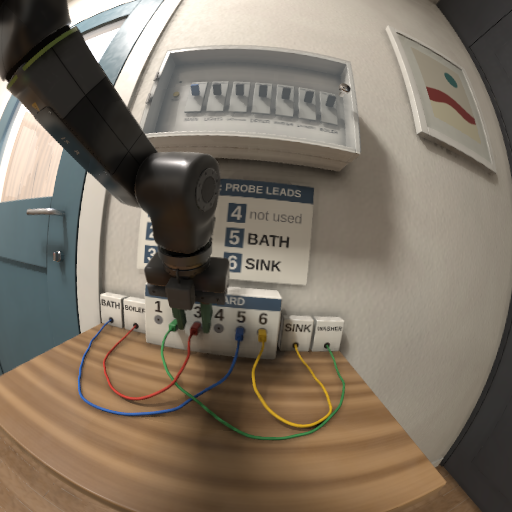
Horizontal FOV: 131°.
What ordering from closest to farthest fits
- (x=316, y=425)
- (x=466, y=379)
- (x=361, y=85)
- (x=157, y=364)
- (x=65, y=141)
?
(x=65, y=141), (x=316, y=425), (x=157, y=364), (x=361, y=85), (x=466, y=379)

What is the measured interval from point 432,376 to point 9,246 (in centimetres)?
142.6

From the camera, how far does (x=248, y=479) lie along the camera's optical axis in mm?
126

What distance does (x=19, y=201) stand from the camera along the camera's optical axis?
0.41 meters

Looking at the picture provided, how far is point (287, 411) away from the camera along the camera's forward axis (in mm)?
234

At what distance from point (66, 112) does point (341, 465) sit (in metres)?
0.39

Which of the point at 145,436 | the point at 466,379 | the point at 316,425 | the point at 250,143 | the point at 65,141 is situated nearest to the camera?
the point at 65,141

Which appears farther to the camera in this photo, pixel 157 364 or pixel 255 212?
pixel 255 212

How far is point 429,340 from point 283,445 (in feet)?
1.75

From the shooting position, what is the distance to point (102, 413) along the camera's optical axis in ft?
0.55

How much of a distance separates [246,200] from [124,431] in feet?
1.39

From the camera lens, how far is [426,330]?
45.4cm

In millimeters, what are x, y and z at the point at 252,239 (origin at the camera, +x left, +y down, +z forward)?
(7, -32, 436)

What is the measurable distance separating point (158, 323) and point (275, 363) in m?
0.23

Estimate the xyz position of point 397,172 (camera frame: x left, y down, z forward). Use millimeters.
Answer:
(-341, -201, 438)

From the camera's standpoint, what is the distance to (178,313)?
32.4 cm

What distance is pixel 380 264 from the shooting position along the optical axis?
0.45m

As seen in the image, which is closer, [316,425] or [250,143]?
[316,425]

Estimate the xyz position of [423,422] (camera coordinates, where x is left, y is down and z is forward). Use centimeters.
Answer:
(-59.1, 58.7, 47.1)

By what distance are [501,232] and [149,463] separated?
1.07 meters

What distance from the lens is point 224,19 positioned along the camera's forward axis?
0.41m

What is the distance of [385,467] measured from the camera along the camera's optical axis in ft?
0.40
